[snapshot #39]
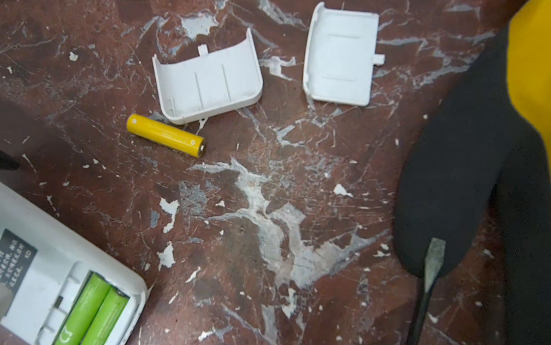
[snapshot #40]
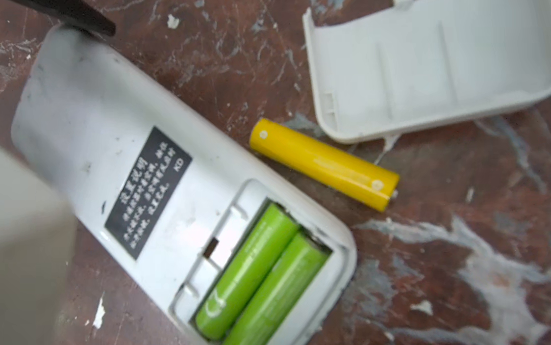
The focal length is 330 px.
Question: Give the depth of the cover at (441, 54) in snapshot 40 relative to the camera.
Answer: Roughly 9.8 centimeters

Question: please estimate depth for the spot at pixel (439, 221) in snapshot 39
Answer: Roughly 15.4 centimeters

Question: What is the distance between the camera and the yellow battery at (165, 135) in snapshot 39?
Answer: Roughly 16.9 centimeters

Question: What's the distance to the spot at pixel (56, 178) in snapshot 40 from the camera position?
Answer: Roughly 11.0 centimeters

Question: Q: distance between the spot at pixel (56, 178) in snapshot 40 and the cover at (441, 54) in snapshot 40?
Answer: Roughly 12.8 centimeters

